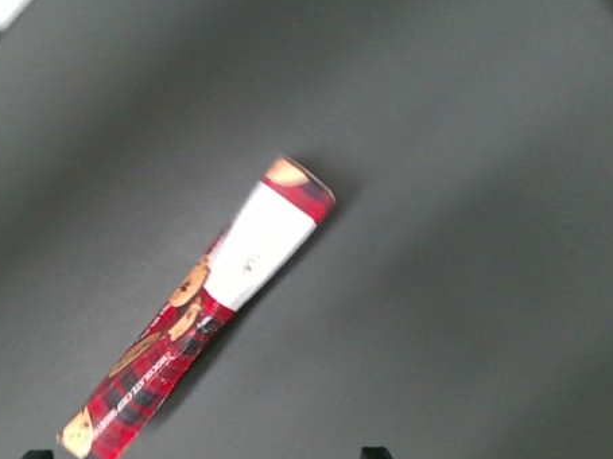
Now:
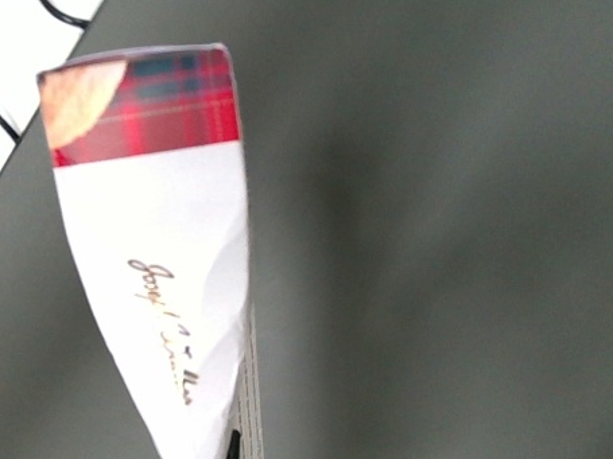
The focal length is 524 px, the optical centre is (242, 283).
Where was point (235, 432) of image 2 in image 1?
on the gripper
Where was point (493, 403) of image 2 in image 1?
[386, 330]
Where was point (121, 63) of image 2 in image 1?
moved
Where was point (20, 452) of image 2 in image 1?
out of view
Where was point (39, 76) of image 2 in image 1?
moved
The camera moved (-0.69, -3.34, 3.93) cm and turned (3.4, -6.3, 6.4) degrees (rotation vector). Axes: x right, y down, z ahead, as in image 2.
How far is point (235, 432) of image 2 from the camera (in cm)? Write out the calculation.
In image 1: it moves with the camera, so can't triangulate
Depth ≈ 14.9 cm
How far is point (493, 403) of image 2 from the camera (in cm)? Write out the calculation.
In image 1: (386, 330)
Lens distortion: small
Without the rotation = (386, 330) rotated by (-3.4, 6.3, -6.4) degrees = (458, 343)
Disparity in y = 343 − 403 = -60 px
Pixels from centre = 343 − 283 = 60 px
Depth = (focal length × move down − pixels from centre × move ahead) ÷ disparity = (524 × (-3.34) − 60 × 3.93) ÷ (-60) = (-1750.16 − 235.8) ÷ (-60) = -1985.96 ÷ (-60) = 33.1 cm
